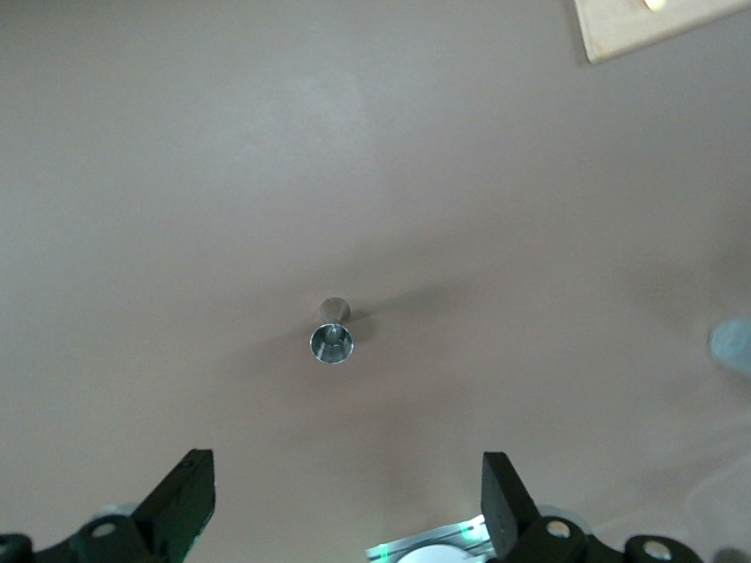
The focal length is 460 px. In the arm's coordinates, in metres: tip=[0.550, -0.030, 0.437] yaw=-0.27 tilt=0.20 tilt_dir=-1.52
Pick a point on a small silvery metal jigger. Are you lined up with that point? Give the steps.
Small silvery metal jigger: at (332, 332)
Going straight down, the gripper lands at: (349, 240)
Offset right in the image ≈ -0.023 m
Offset up in the image ≈ -0.087 m
Image right, in the arm's axes = (cos(yaw), sin(yaw)) = (cos(-0.27), sin(-0.27)) = (0.964, -0.267)
Image up, in the arm's axes = (-sin(yaw), cos(yaw)) = (0.267, 0.964)
Move = offset right × image right + offset up × image up = -0.023 × (0.964, -0.267) + (-0.087) × (0.267, 0.964) = (-0.045, -0.078) m
Target = tip + move = (0.550, -0.030) + (-0.045, -0.078) = (0.505, -0.108) m
Distance to move = √((-0.045)² + (-0.078)²) = 0.090 m
Lined up (within 0.02 m)? 0.090 ≥ 0.02, so no
